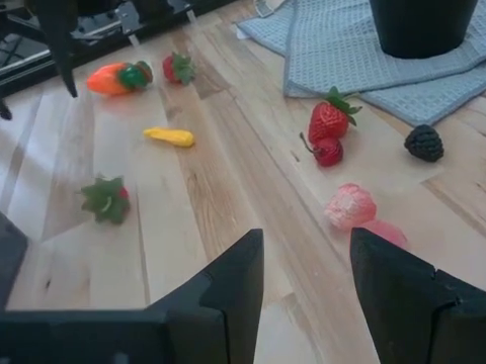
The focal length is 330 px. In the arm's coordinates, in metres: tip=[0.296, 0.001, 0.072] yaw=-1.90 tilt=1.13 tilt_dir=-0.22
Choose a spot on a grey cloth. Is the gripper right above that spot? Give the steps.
Grey cloth: pixel (377, 61)
Where the gripper would land: (334, 335)
Error right in the picture: about 0.076 m
Error up in the picture: about 0.264 m
Picture right, in the arm's axes = (cos(yaw), sin(yaw)) = (cos(-1.90), sin(-1.90)) = (-0.323, -0.946)
Picture up, in the arm's axes = (-sin(yaw), cos(yaw)) = (0.946, -0.323)
Move = error right * picture right + error up * picture up = 0.076 * (-0.323, -0.946) + 0.264 * (0.946, -0.323) = (0.225, -0.157) m
Goal = tip + move = (0.296, 0.001) + (0.225, -0.157) = (0.521, -0.156) m
Length of the move = sqrt(0.225^2 + (-0.157)^2) = 0.274 m
Lined up (within 0.02 m)? 0.274 >= 0.02, so no
